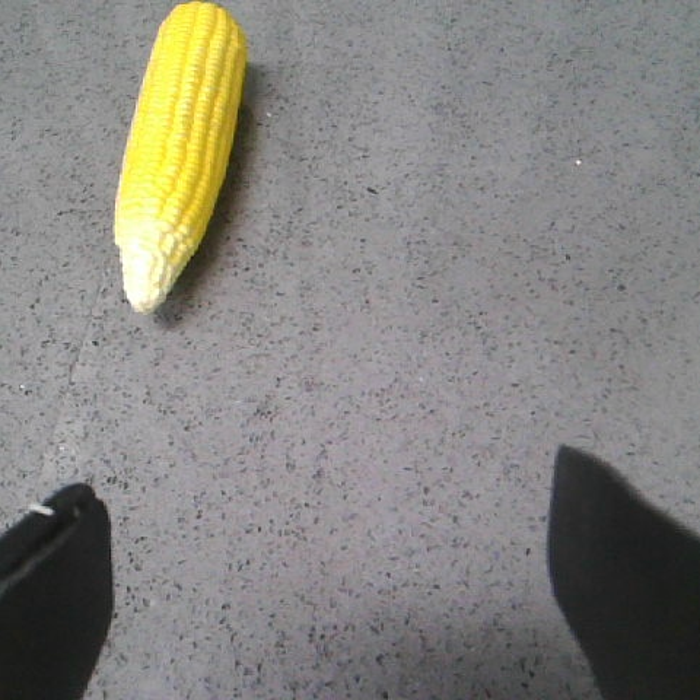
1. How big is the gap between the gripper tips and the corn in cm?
About 24.8 centimetres straight-line.
